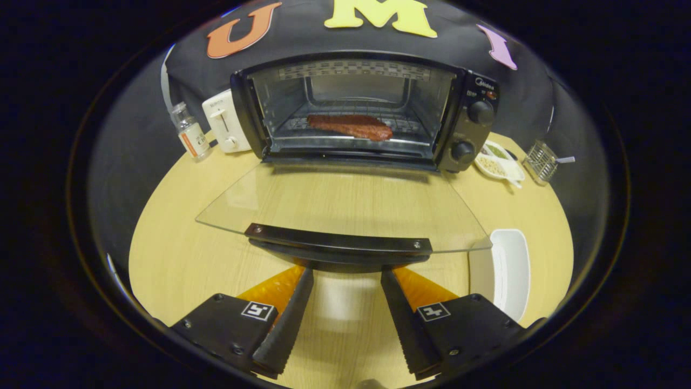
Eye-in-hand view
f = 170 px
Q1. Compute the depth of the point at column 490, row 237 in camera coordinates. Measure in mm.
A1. About 131mm

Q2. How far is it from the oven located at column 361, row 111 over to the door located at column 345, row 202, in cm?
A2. About 24.5cm

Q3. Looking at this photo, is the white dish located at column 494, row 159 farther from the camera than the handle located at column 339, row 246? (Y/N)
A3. Y

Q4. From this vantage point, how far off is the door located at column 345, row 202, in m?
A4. About 0.220m

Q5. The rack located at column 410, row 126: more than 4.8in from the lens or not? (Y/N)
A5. Y

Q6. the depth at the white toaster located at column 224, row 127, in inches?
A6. About 9.6in

